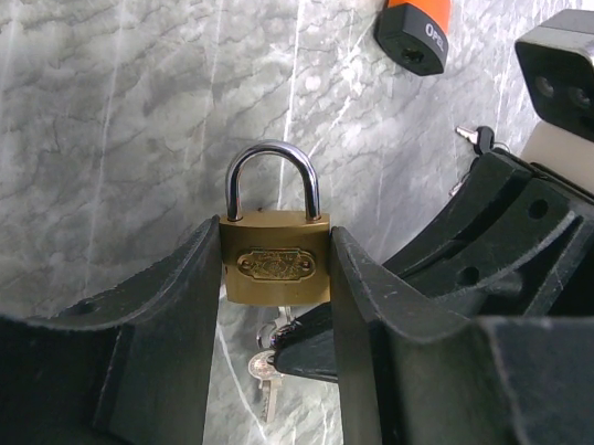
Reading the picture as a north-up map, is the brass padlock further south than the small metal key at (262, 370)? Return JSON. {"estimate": "no"}
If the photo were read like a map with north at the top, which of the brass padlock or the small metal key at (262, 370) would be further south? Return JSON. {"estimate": "the small metal key"}
